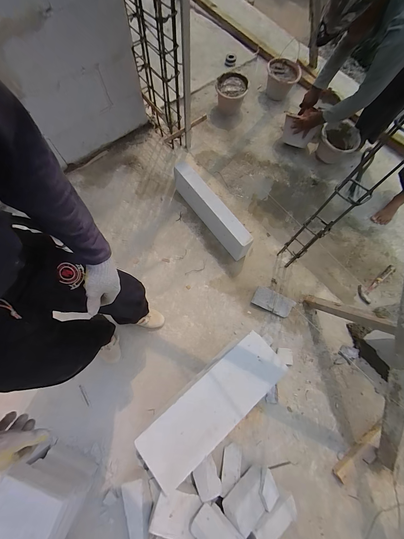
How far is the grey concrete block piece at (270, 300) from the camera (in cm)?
114.8
